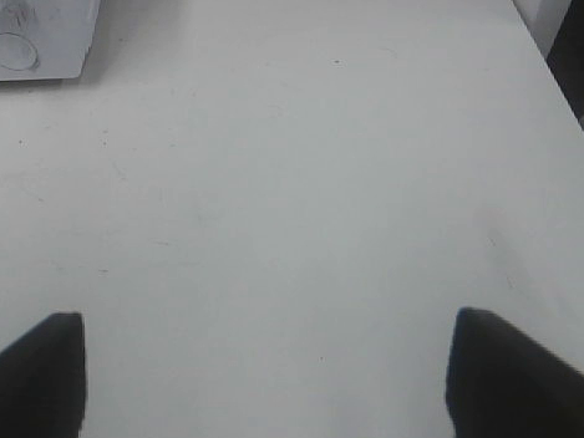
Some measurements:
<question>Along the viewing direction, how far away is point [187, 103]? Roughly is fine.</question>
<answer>0.51 meters</answer>
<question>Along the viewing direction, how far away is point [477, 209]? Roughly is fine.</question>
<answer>0.45 meters</answer>
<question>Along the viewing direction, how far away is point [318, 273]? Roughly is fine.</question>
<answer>0.42 meters</answer>
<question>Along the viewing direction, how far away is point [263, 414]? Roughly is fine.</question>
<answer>0.36 meters</answer>
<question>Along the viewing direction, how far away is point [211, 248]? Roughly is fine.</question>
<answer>0.43 meters</answer>
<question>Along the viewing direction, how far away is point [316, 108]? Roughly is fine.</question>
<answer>0.51 meters</answer>
